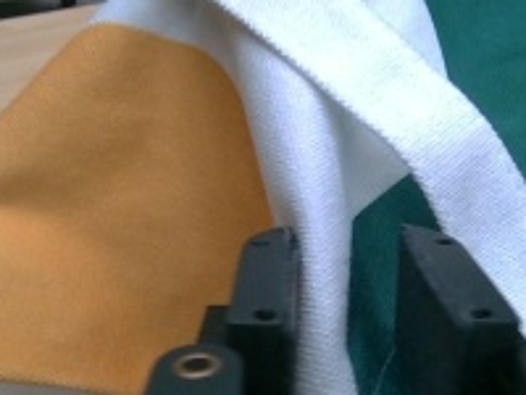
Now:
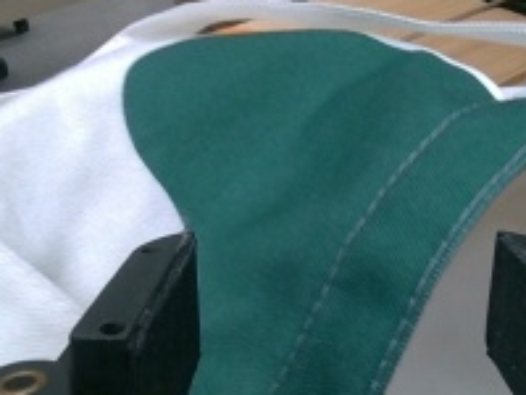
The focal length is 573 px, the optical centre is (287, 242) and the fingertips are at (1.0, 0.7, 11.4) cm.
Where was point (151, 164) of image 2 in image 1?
out of view
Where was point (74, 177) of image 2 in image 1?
out of view
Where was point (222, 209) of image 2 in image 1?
[473, 43]
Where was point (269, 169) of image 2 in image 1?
[517, 18]
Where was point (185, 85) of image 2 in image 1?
out of view
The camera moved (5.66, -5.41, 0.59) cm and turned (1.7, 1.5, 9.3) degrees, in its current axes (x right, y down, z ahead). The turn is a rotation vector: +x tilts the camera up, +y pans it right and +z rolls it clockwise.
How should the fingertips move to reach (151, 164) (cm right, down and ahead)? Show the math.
Same point in image 1: out of view, so can't triangulate
Depth ≈ 16.2 cm
Right of the camera = (x − centre x) × depth ÷ focal length = (151 − 287) × 16.2 ÷ 573 = -3.8 cm
Down from the camera = (y − centre y) × depth ÷ focal length = (164 − 242) × 16.2 ÷ 573 = -2.2 cm
Offset = (right, down, depth) − fingertips = (-3.8, -2.2, 16.2) − (1.0, 0.7, 11.4) = (-4.8, -2.9, 4.8) cm
Would the fingertips close on that exact spot? no
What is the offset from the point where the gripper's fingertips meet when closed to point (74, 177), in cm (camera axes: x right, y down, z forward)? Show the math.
Same point in image 1: out of view, so can't triangulate
Depth ≈ 14.7 cm
Right of the camera = (x − centre x) × depth ÷ focal length = (74 − 287) × 14.7 ÷ 573 = -5.5 cm
Down from the camera = (y − centre y) × depth ÷ focal length = (177 − 242) × 14.7 ÷ 573 = -1.7 cm
Offset = (right, down, depth) − fingertips = (-5.5, -1.7, 14.7) − (1.0, 0.7, 11.4) = (-6.5, -2.4, 3.3) cm
Would the fingertips close on that exact spot? no
